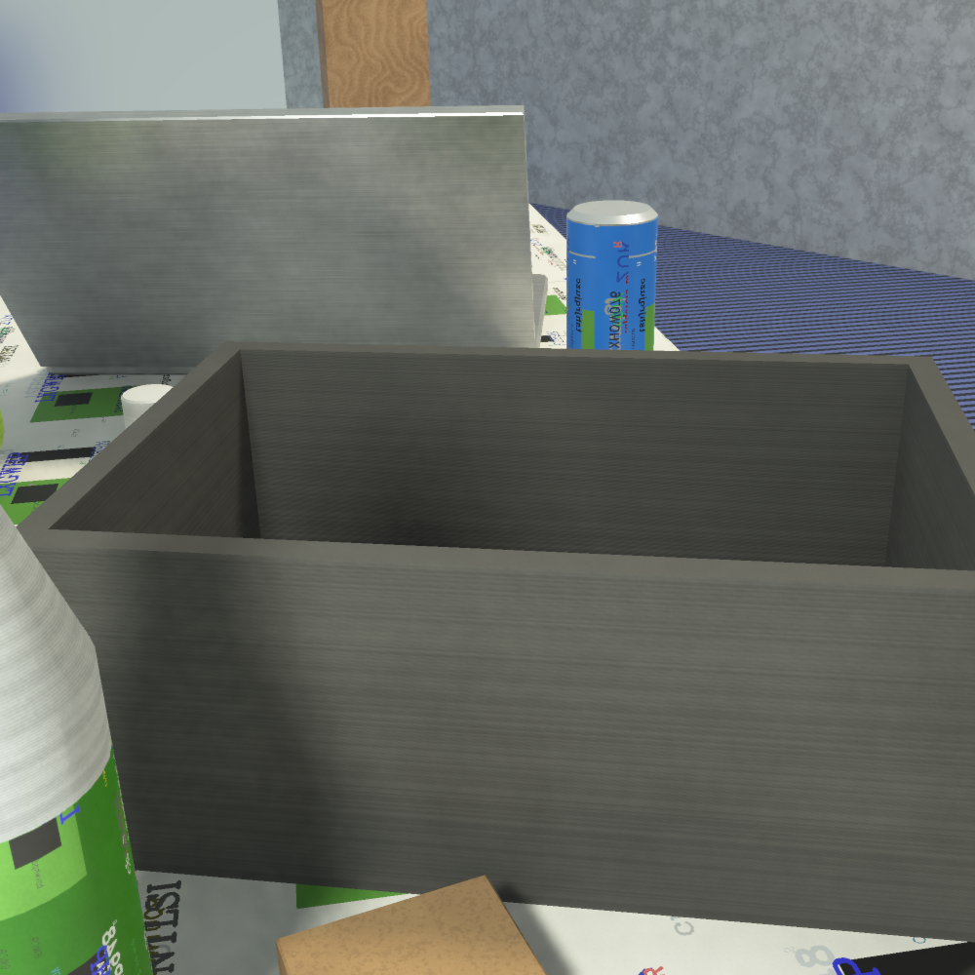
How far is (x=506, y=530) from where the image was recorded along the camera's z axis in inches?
21.79

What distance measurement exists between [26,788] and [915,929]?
0.870ft

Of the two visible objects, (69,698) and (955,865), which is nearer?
(69,698)

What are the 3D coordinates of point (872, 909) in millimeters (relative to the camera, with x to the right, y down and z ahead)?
(116, 127, 375)

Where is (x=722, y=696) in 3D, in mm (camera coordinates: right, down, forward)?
(67, 59, 352)

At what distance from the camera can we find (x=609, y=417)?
52.5cm

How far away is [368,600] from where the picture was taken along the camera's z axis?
0.36 m

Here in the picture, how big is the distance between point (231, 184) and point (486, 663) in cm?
46.3

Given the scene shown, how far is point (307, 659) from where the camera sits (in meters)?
0.37

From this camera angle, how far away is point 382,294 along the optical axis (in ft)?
2.64

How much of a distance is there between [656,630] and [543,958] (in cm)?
10.9

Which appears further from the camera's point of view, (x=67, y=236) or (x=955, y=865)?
(x=67, y=236)

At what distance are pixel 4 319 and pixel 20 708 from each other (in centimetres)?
85.8

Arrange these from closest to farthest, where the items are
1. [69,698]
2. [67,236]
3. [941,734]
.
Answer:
[69,698], [941,734], [67,236]

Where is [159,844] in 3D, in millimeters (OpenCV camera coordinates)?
(-107, 117, 406)

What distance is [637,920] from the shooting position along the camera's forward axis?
386 mm

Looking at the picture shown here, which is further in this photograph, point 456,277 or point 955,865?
point 456,277

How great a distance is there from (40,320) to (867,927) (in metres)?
0.68

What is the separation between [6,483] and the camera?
713 mm

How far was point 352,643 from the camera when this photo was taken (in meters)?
0.36

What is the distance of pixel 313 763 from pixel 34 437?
0.47 m

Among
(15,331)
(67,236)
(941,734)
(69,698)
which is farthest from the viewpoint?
(15,331)

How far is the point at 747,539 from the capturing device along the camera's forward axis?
0.54 meters
